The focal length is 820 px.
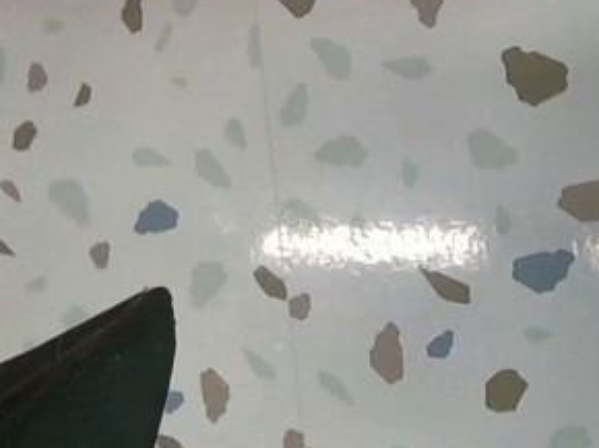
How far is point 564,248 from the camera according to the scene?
0.23 m

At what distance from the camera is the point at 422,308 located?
25.3 centimetres

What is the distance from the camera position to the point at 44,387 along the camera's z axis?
0.339 feet

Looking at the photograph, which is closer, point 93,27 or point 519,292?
point 519,292

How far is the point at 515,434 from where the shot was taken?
249 millimetres

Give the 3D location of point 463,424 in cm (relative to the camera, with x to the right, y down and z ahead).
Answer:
(5.3, 6.4, 25.6)

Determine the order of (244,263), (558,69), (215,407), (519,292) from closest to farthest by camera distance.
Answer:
(558,69), (519,292), (244,263), (215,407)

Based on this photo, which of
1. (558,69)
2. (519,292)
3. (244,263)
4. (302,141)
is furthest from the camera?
(244,263)

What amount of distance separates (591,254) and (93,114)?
0.574 feet

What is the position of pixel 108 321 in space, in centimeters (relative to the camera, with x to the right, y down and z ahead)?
(-2.9, 1.5, 12.9)

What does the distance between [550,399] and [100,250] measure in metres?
0.17

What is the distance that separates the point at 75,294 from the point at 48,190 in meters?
0.04

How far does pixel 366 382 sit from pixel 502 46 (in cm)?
11.8

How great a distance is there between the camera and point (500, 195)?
232mm

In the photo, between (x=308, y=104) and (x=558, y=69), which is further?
(x=308, y=104)

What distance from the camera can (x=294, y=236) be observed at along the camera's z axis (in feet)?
0.88

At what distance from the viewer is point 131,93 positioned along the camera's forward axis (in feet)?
0.93

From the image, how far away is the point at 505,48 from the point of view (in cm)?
22.1

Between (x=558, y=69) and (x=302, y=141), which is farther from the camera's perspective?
(x=302, y=141)

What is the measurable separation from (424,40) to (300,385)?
0.12 metres

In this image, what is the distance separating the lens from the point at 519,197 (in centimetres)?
23.0

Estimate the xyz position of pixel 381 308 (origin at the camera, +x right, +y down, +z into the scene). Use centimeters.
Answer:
(2.7, 2.7, 26.0)

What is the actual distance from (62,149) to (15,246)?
0.05 metres
